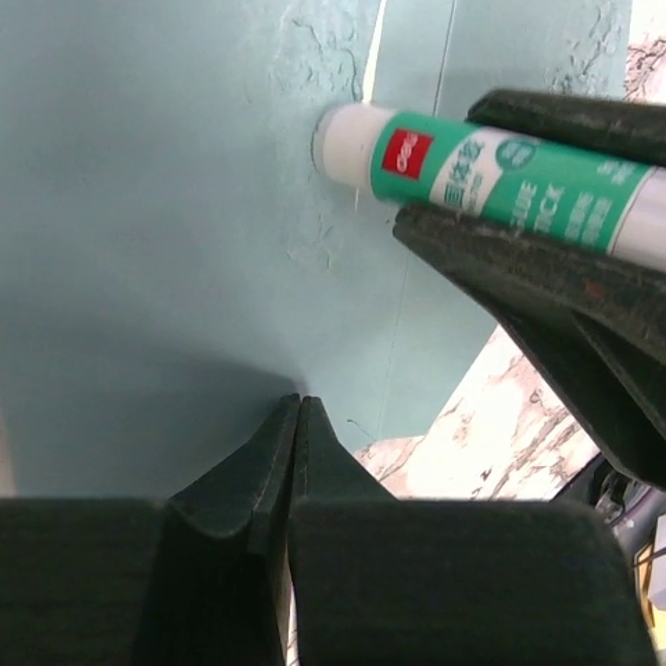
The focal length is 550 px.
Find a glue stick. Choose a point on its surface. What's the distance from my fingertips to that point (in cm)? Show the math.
Where the fingertips would meet: at (299, 408), depth ~ 14.9 cm
Glue stick: at (527, 174), depth ~ 9.1 cm
Ahead = object depth - fingertip depth = 9.1 - 14.9 = -5.8 cm
Right of the fingertips ~ 4.1 cm
Down from the fingertips ~ -4.7 cm
Straight-line distance = sqrt(ahead**2 + right**2 + down**2) = sqrt((-5.8)**2 + 4.1**2 + (-4.7)**2) = 8.5 cm
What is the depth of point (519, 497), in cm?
32.4
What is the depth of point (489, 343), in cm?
21.6
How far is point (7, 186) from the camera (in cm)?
8.6
